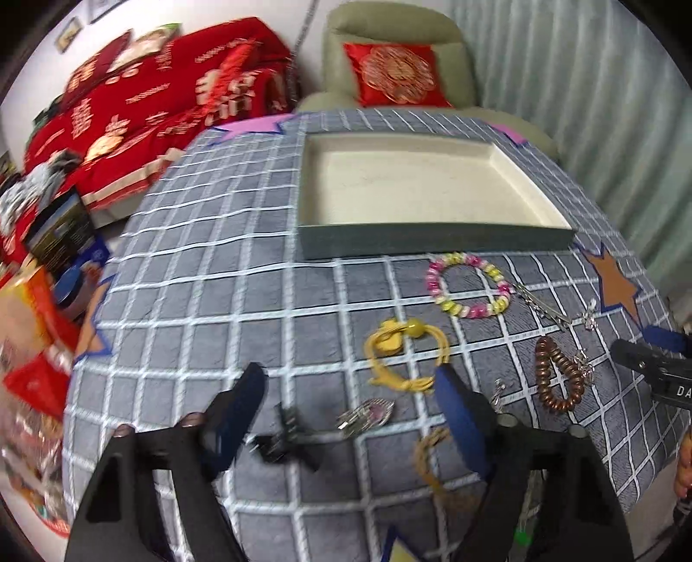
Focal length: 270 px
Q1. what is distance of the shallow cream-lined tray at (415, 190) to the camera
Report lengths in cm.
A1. Its depth is about 27.5 cm.

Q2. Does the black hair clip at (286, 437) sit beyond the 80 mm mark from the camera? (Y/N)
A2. Y

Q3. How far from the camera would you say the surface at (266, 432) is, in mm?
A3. Roughly 139 mm from the viewpoint.

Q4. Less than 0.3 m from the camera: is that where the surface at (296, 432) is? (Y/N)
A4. Y

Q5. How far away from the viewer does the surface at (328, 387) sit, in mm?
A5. I'd say 156 mm.

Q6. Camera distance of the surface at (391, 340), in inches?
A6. I'd say 6.7 in.

